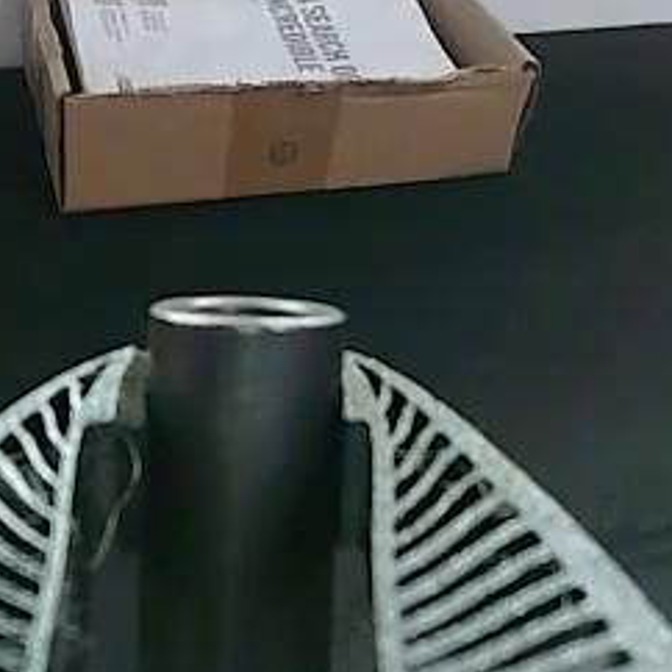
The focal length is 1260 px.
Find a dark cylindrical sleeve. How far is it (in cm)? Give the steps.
Position in the image: (240, 501)
Opposite edges: (143, 494), (340, 505)
Size in pixels = sqrt((340 - 143)^2 + (505 - 494)^2) = 197 px
Real size: about 2.0 cm
Depth = focal length * real size / size in pixels = 1260 * 2.0 / 197 = 12.8 cm
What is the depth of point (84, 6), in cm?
52.6
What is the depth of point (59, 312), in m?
0.438
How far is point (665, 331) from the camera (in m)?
0.450
